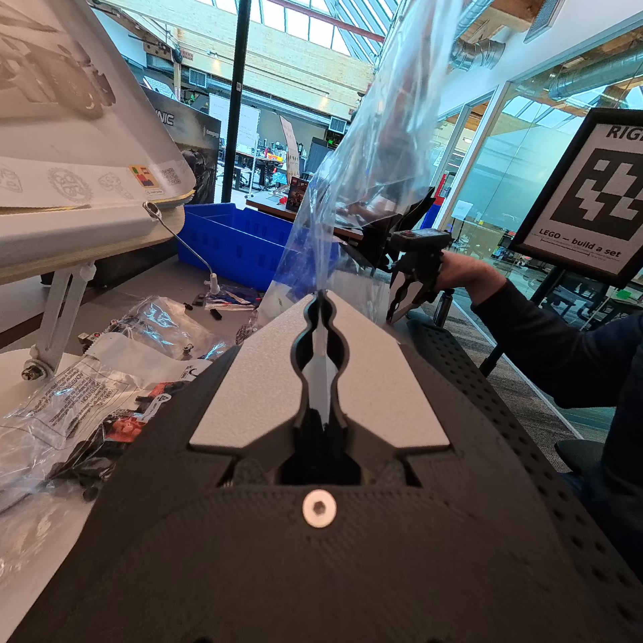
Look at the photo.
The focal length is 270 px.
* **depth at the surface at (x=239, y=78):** 49 in.
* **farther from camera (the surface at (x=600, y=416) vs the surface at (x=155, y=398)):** The surface at (x=600, y=416).
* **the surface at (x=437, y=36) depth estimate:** 5 in.
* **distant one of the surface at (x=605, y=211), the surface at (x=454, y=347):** The surface at (x=605, y=211).
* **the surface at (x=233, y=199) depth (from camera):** 178 in.
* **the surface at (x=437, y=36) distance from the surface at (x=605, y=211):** 29 in.
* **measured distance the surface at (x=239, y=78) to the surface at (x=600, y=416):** 121 in.
